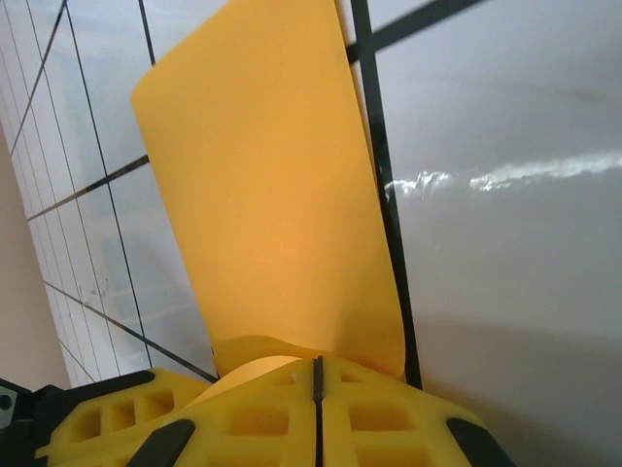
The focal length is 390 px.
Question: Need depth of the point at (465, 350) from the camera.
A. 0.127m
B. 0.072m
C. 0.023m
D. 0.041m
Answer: B

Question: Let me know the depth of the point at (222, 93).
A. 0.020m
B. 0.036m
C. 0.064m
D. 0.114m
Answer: D

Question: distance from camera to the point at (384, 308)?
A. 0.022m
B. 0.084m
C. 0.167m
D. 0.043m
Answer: B

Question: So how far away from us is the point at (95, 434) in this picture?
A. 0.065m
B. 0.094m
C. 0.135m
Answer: C

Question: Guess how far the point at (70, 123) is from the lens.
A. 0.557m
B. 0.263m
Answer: B

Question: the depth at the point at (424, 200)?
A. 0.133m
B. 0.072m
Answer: B

